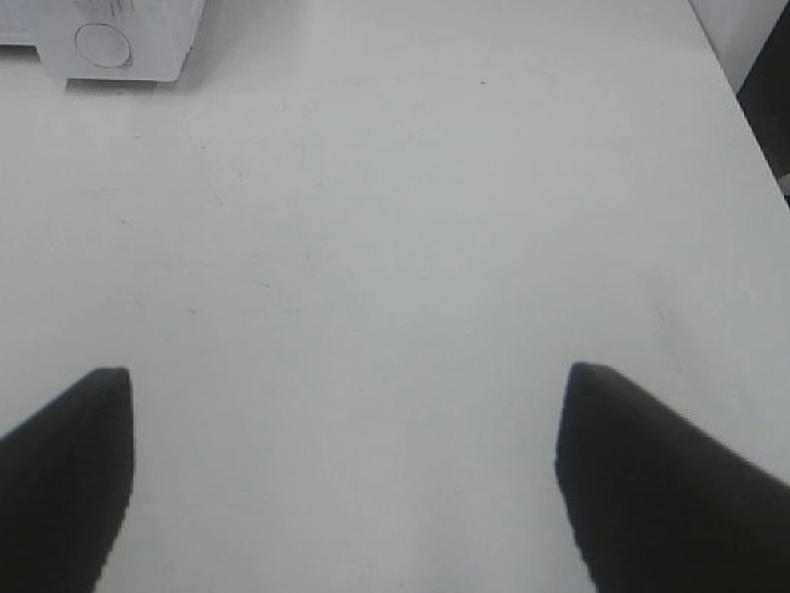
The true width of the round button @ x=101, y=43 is 3.6cm.
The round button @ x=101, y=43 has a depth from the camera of 49.8cm.
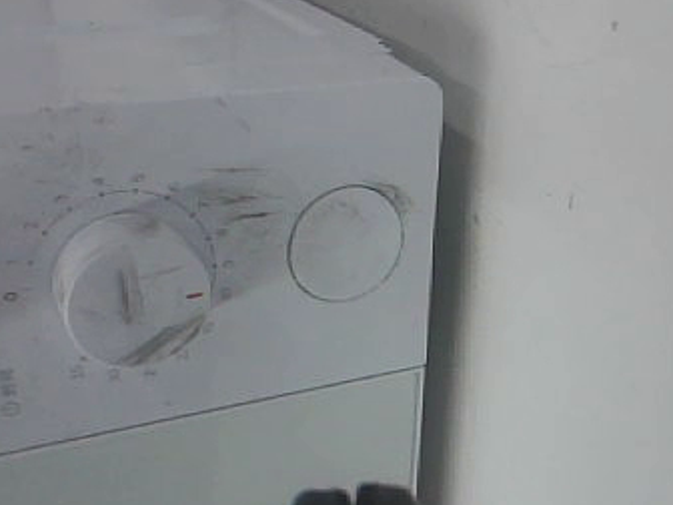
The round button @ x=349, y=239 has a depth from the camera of 28.3cm.
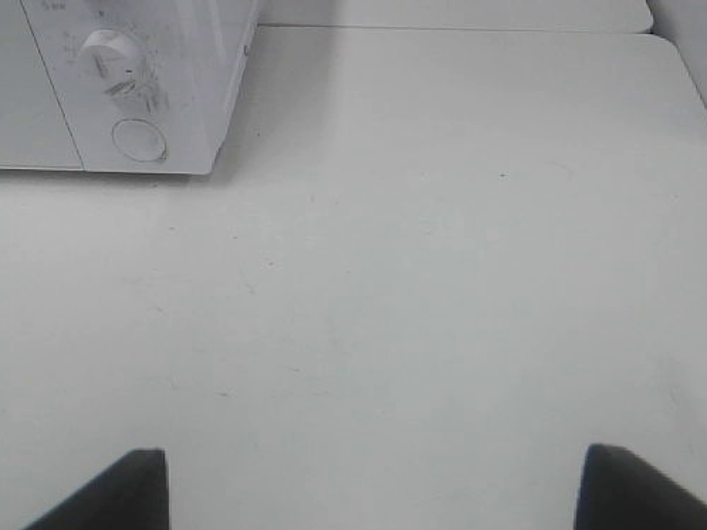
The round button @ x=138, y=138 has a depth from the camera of 49.8cm.
